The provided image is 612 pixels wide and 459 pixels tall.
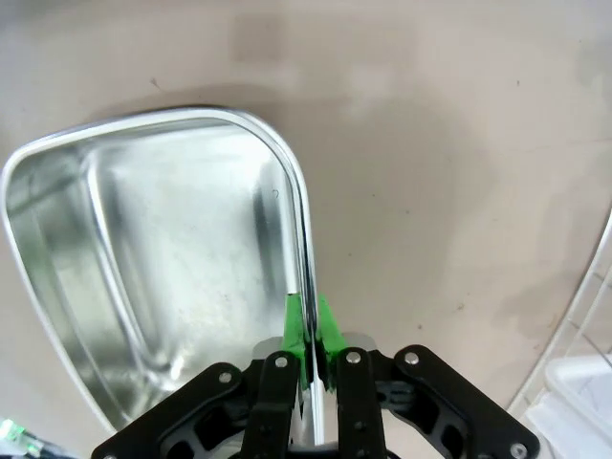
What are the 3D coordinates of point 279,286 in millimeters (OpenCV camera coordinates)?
(-13, 26, 176)

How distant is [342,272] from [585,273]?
6.43 inches

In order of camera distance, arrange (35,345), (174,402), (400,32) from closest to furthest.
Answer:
(174,402)
(400,32)
(35,345)

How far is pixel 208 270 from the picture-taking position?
17.1 cm

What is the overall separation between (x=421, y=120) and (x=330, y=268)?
83 mm

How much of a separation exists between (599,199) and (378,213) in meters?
0.140

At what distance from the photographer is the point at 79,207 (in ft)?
0.517

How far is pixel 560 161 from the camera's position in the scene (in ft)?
0.475

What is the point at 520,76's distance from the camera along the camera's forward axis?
0.129m

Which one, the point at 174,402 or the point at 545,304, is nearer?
the point at 174,402

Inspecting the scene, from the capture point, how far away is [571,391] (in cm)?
12.9

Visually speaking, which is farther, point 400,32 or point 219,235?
point 219,235

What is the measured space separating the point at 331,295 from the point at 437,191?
75 mm

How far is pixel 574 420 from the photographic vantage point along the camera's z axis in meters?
0.108

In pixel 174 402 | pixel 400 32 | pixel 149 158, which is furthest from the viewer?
pixel 149 158

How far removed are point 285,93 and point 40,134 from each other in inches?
5.30

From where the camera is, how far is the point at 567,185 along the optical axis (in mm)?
150

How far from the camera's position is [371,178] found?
153mm

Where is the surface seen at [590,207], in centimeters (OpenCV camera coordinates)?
(16.6, -1.7, 15.5)

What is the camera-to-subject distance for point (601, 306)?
184 millimetres

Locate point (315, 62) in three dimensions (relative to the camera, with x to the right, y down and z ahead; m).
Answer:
(0.004, -0.072, 0.132)

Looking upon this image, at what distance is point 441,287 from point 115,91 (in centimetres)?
19.2

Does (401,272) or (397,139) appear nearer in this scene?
(397,139)
